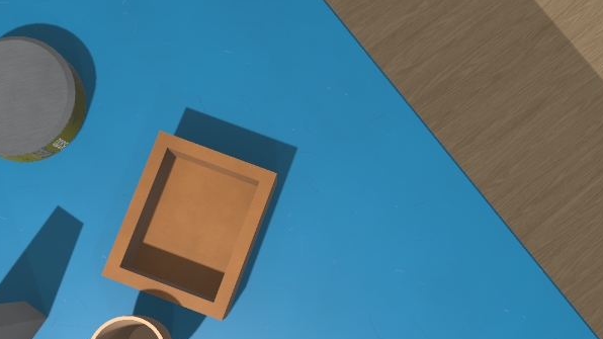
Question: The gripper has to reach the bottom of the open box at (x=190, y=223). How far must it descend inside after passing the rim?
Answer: 0.03 metres

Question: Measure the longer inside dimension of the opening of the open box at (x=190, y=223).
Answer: 0.08 metres

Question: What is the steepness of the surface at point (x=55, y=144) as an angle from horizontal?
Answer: 89°

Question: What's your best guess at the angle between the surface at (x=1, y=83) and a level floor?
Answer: 0°

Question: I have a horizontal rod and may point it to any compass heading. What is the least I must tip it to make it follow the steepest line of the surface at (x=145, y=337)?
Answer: 0°

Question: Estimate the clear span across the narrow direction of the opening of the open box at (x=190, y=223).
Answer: 0.07 metres

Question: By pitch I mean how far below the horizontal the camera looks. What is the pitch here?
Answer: 81°

